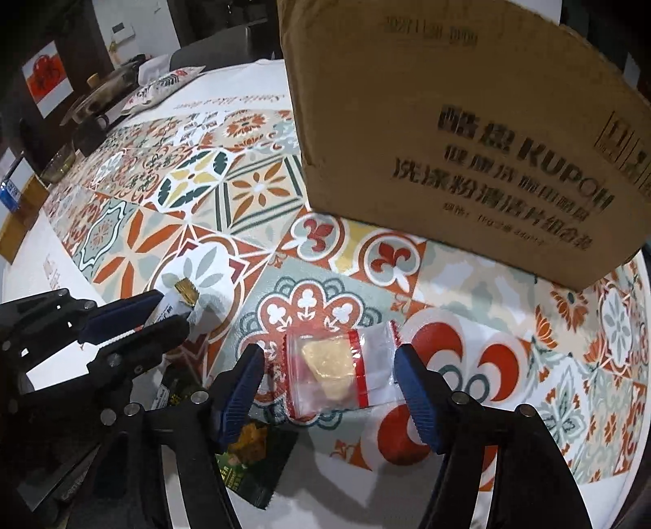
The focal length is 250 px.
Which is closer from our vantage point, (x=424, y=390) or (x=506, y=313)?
(x=424, y=390)

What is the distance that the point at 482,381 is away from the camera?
11.8cm

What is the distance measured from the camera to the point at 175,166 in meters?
0.232

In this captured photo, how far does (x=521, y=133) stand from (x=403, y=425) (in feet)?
0.491

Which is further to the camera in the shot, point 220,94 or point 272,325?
point 220,94

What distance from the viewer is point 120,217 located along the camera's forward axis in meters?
0.206

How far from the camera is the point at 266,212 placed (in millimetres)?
182

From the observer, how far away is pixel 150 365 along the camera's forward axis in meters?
0.090

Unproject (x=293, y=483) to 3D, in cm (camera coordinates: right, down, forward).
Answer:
(-1.9, 11.0, 10.1)

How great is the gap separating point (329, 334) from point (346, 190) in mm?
84

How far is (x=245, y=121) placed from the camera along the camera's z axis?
0.261 m

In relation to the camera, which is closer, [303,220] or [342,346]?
[342,346]

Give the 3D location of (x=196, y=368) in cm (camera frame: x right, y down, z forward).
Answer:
(-8.2, 5.4, 13.3)

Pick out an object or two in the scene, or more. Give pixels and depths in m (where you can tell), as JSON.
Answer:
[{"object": "dark green snack bag", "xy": [252, 455], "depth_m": 0.102}, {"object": "tall cardboard box", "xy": [447, 121], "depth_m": 0.080}, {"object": "clear snack packet", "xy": [337, 366]}, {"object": "glass", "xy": [61, 162]}]

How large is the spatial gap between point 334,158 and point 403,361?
0.352ft

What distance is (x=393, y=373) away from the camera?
0.405ft

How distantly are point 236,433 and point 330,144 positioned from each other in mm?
134

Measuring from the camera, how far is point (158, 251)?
0.576 ft
